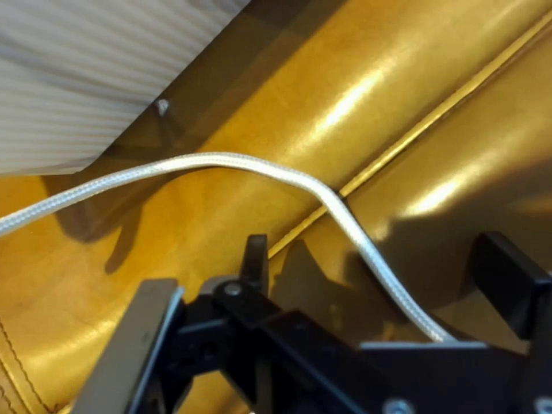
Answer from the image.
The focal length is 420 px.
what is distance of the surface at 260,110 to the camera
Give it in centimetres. 20 centimetres
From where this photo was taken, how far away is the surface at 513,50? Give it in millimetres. 167 millimetres
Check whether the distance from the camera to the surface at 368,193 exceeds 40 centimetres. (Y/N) N
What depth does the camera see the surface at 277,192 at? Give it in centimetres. 20 centimetres
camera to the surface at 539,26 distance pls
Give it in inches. 6 inches
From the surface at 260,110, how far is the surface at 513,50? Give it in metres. 0.11 metres
